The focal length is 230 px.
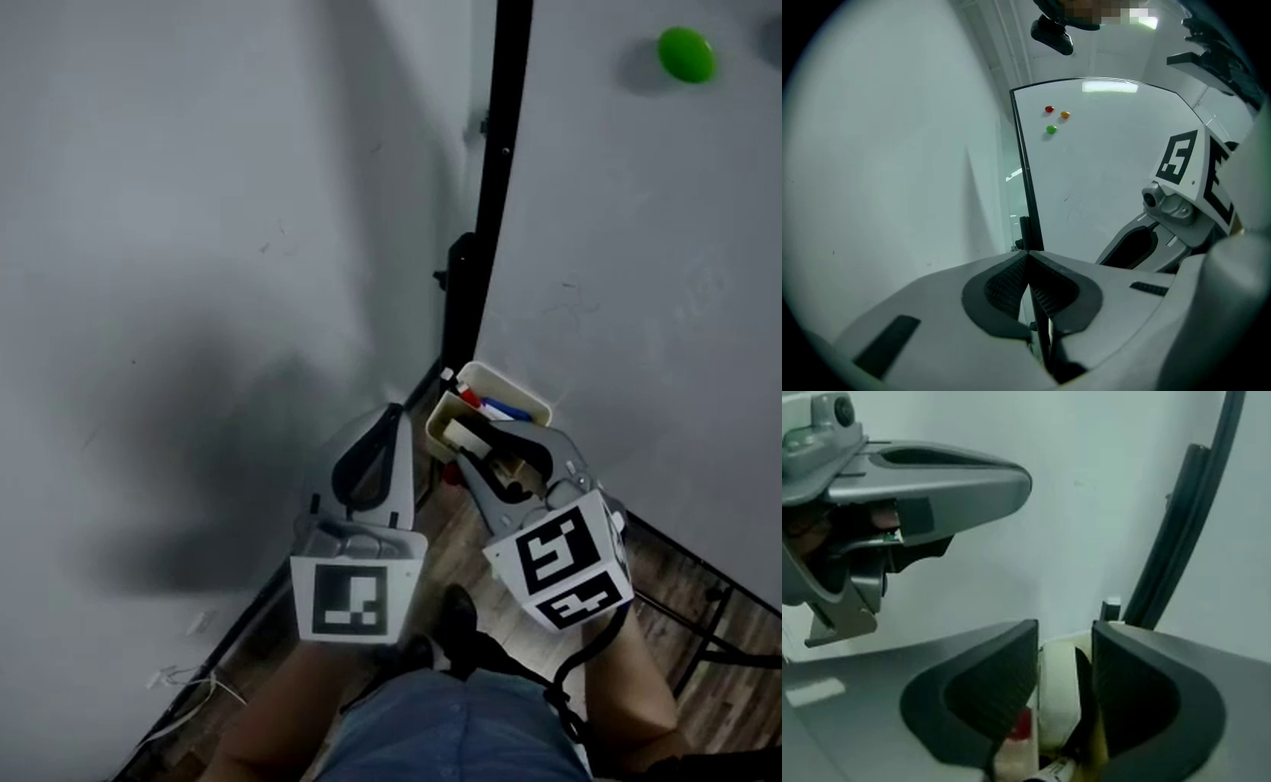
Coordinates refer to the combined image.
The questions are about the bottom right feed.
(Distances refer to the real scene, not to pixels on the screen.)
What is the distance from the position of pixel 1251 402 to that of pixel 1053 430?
30.7cm

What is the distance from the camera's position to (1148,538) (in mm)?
412

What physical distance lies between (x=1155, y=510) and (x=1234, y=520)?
317mm

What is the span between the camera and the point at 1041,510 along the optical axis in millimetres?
398

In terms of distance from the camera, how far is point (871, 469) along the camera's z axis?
94 millimetres

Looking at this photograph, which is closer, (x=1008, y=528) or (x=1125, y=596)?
(x=1008, y=528)

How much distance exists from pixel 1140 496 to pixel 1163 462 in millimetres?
80

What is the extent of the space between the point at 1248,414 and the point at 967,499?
184mm

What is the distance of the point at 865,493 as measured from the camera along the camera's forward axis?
8.4 cm

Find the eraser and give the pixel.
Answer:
(1064,695)

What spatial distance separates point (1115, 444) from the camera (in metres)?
0.315

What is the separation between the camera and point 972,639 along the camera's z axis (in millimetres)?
92

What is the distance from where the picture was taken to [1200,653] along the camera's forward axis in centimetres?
6.9

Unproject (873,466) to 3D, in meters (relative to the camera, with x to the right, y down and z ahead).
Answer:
(-0.080, -0.053, 0.096)

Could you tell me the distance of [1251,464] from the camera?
0.081 metres

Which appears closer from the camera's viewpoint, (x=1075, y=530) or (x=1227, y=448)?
(x=1227, y=448)

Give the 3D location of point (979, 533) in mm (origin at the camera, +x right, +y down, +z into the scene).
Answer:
(-91, -99, 433)

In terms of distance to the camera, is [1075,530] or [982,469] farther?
[1075,530]
